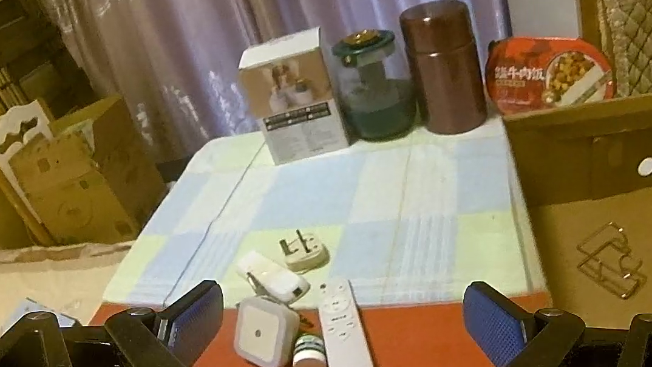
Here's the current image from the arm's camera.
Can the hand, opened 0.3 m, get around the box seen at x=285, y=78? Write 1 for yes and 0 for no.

1

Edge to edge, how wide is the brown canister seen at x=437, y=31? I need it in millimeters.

Just about 107 mm.

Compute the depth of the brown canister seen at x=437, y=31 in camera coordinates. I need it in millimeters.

About 637 mm.

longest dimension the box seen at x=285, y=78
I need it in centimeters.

Maybe 20.4 cm.

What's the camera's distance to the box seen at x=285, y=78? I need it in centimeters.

It's about 70.0 cm away.

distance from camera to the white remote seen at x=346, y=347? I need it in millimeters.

Roughly 418 mm from the viewpoint.

